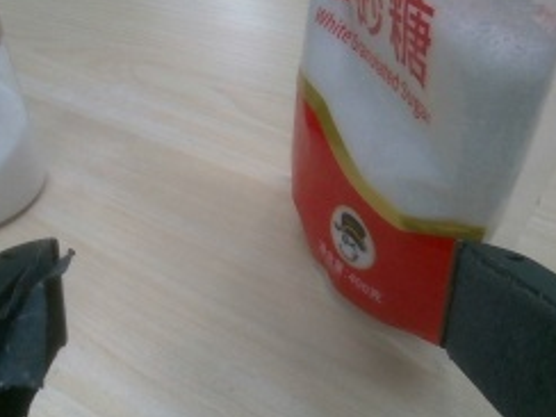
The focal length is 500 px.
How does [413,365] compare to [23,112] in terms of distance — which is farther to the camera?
[23,112]

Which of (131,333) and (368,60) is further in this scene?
(131,333)

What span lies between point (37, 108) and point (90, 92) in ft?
0.115

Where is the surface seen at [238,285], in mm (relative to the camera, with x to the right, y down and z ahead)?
(-17, 32, 201)

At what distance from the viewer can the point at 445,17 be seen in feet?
0.396

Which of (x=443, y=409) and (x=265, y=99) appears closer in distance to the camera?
(x=443, y=409)

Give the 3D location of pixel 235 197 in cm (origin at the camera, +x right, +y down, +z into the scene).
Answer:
(-2.1, -0.5, 24.2)

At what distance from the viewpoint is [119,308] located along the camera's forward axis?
0.611ft

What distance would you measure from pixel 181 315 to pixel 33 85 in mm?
222

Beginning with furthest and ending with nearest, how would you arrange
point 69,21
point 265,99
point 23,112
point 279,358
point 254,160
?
point 69,21
point 265,99
point 254,160
point 23,112
point 279,358

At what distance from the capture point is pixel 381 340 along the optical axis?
0.186 meters

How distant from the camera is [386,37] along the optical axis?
0.143 meters

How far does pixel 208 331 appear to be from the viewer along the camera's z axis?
18.2cm

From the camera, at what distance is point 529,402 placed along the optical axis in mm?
83

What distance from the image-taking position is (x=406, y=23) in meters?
0.133

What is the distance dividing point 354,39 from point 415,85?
0.115ft

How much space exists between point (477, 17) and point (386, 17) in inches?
1.18

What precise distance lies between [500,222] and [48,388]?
0.150 metres

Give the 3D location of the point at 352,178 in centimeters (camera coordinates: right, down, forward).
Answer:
(2.3, -0.9, 16.5)

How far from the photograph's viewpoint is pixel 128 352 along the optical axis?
172 millimetres

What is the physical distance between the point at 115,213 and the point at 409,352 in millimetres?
140

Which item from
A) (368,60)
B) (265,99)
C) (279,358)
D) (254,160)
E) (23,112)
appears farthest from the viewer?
(265,99)

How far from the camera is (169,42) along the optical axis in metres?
0.372
